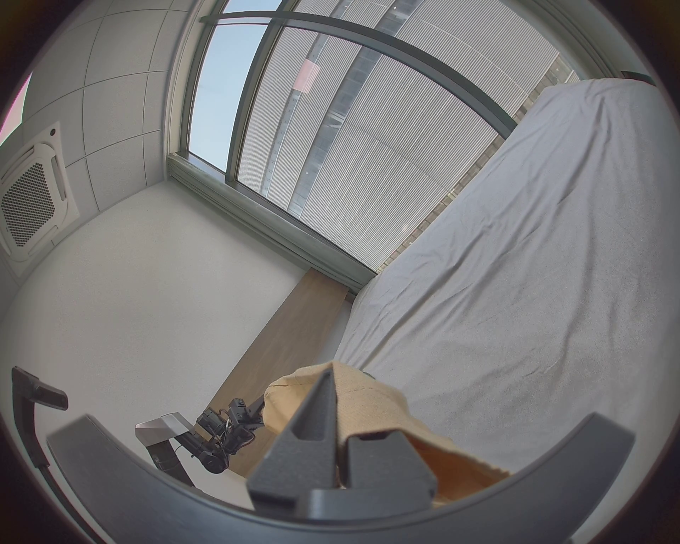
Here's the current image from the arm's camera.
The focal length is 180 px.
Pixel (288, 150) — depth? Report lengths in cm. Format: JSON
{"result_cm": 120.6}

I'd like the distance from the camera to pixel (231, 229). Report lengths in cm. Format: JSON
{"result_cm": 154.8}

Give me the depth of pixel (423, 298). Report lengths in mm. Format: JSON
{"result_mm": 646}

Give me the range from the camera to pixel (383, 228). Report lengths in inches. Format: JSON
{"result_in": 52.1}

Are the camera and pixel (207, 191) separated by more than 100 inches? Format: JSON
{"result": false}

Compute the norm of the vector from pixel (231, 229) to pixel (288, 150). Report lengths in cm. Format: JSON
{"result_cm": 88.5}

